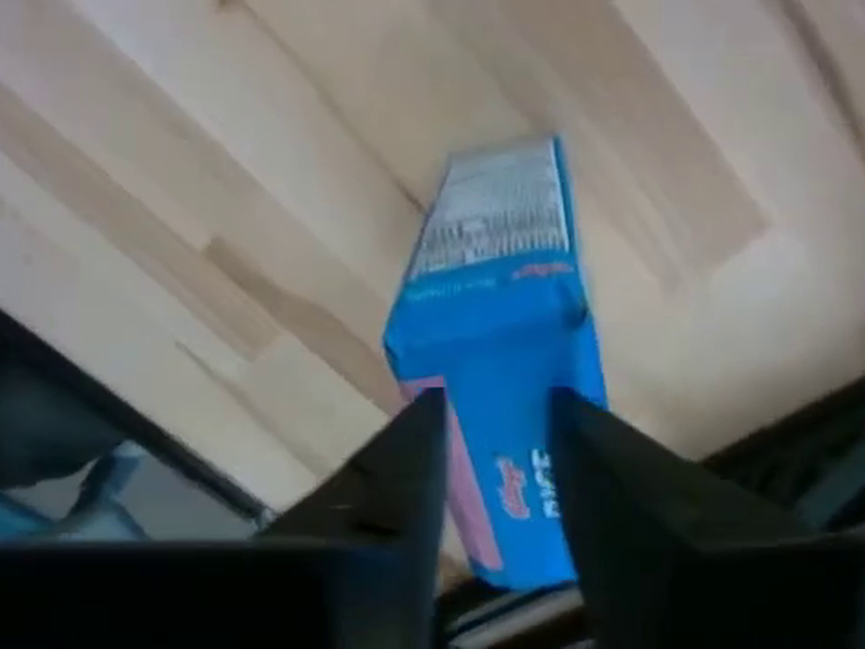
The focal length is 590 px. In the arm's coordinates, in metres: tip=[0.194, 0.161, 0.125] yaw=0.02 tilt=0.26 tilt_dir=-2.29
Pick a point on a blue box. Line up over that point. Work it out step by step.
Blue box: pixel (495, 340)
Spot straight below the gripper: (512, 409)
Offset right in the image ≈ -0.004 m
Offset up in the image ≈ 0.013 m
Image right, in the arm's axes = (cos(yaw), sin(yaw)) = (cos(0.02), sin(0.02)) = (1.000, 0.020)
Image up, in the arm's axes = (-sin(yaw), cos(yaw)) = (-0.020, 1.000)
Move = offset right * image right + offset up * image up = -0.004 * (1.000, 0.020) + 0.013 * (-0.020, 1.000) = (-0.004, 0.013) m
New position = tip + move = (0.194, 0.161) + (-0.004, 0.013) = (0.190, 0.174) m
Length of the move = sqrt((-0.004)^2 + 0.013^2) = 0.014 m
Lined up already (within 0.02 m)? 0.014 < 0.02, so yes
